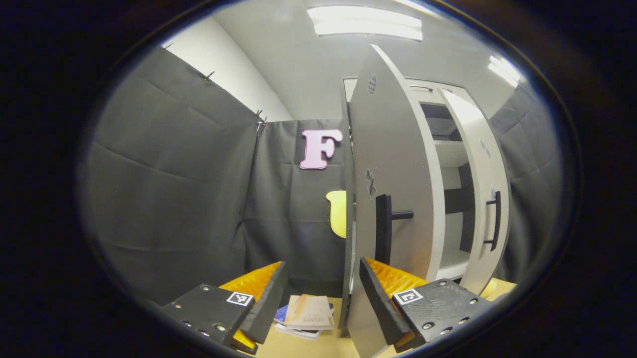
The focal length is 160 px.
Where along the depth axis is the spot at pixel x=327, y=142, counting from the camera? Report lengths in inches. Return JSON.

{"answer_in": 40.5}

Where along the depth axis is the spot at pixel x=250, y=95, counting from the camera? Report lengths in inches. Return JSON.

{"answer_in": 61.9}

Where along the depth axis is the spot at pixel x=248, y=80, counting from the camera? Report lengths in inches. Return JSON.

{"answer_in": 58.1}

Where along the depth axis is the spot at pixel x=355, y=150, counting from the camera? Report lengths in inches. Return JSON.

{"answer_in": 16.2}

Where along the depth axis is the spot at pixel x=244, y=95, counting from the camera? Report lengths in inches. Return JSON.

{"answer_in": 57.8}

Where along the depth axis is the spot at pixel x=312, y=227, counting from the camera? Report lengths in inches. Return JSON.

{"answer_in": 34.0}

